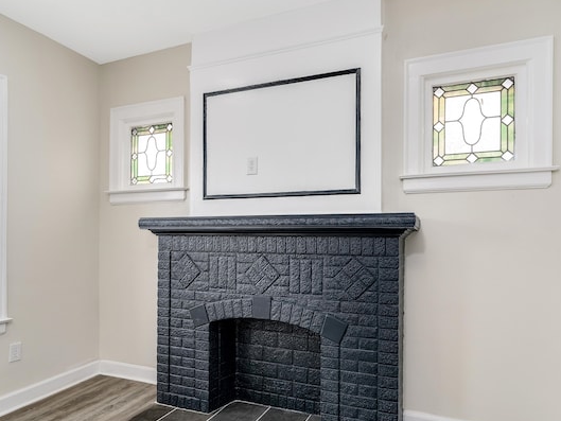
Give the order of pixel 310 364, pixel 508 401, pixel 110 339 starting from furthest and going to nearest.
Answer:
pixel 110 339 → pixel 310 364 → pixel 508 401

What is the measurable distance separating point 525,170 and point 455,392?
50.8 inches

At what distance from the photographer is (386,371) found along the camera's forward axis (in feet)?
6.96

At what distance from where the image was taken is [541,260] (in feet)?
6.92

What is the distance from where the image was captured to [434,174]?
7.42ft

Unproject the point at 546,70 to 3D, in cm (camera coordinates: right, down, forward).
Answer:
(141, -74, 211)

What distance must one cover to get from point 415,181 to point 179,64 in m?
1.97

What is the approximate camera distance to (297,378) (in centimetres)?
257

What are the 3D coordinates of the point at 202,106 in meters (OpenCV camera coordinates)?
(-0.56, -0.74, 2.85)

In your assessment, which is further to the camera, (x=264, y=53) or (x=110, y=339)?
(x=110, y=339)

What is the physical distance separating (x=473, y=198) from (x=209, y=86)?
1.88 m

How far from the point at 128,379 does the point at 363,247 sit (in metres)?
2.22

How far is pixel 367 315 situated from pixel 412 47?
62.7 inches

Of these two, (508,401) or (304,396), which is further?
(304,396)

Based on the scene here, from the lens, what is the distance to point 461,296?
7.38 feet

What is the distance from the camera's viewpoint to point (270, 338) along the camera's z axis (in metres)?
2.66

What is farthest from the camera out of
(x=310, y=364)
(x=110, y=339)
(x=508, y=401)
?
(x=110, y=339)

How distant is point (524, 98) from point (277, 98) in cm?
142

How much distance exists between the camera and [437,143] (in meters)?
2.37

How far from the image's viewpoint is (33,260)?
2.77 meters

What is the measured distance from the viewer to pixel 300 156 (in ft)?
8.30

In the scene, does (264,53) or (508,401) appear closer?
(508,401)

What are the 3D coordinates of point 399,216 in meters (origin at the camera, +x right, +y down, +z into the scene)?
(0.61, 0.03, 2.04)
